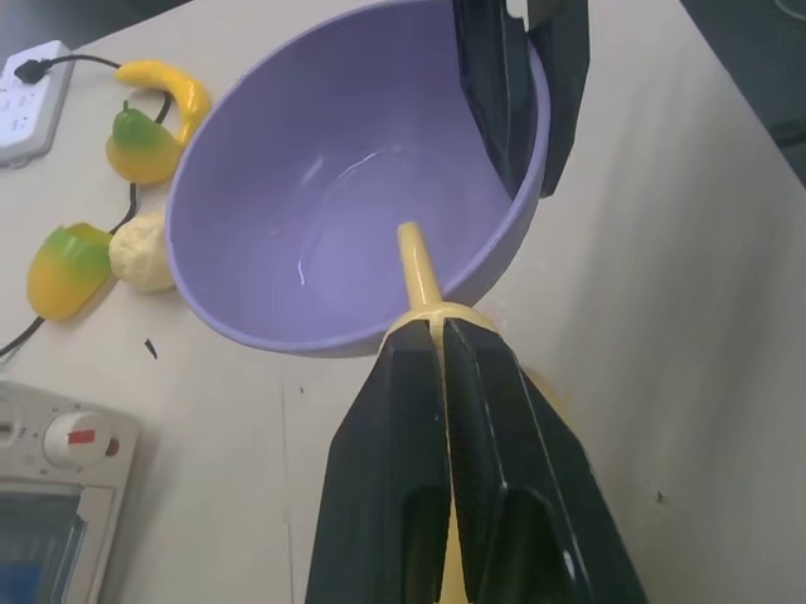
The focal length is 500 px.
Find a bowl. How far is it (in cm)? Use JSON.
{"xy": [345, 139], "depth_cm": 19.9}
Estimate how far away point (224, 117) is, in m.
0.18
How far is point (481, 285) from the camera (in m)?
0.13
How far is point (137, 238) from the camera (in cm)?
38.0
